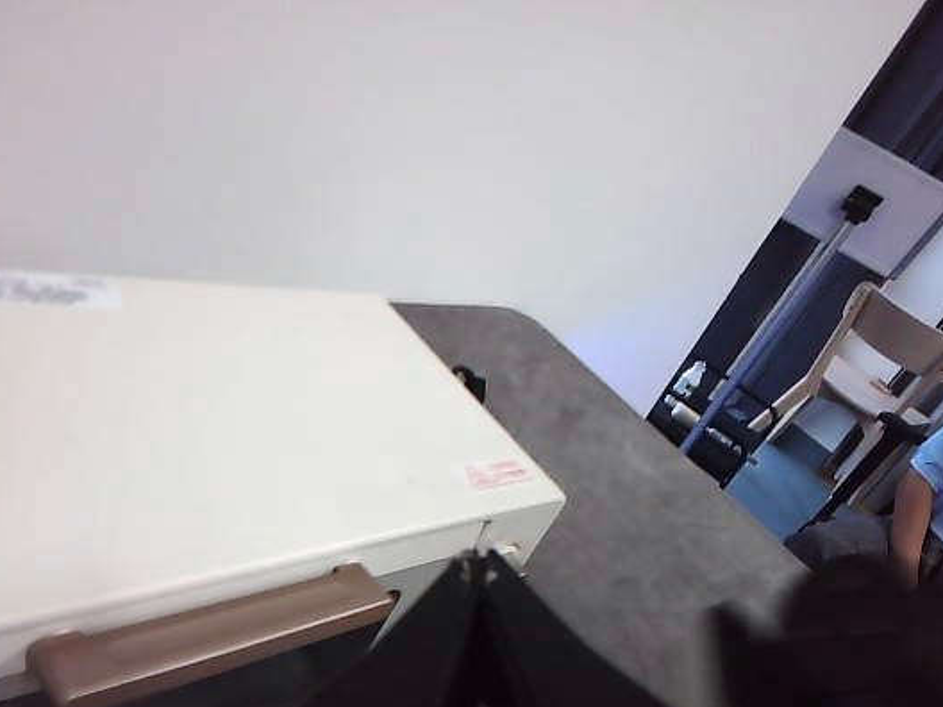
**Question:** In order to align with the beige bar handle at (104, 670), should the arm translate left or right?
**Answer:** left

**Question:** Looking down the gripper's axis, how far ahead of the tips is the beige bar handle at (104, 670) (m)? Digits only.
**Answer:** 0.105

